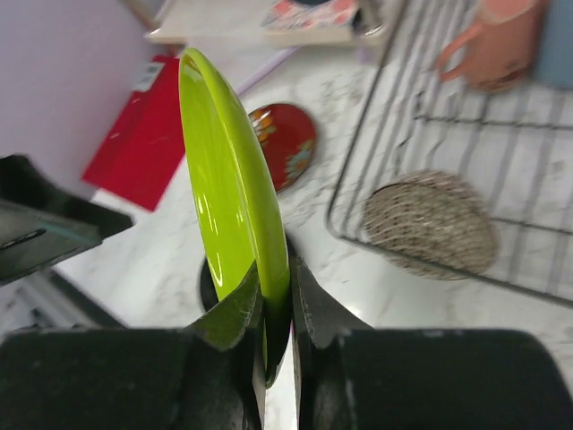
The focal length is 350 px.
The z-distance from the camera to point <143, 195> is 61.8 cm.
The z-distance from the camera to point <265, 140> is 53.1 cm.
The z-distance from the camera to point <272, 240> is 10.3 cm.
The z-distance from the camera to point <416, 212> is 30.8 cm.
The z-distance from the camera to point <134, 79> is 74.6 cm.
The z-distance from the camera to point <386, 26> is 43.3 cm.
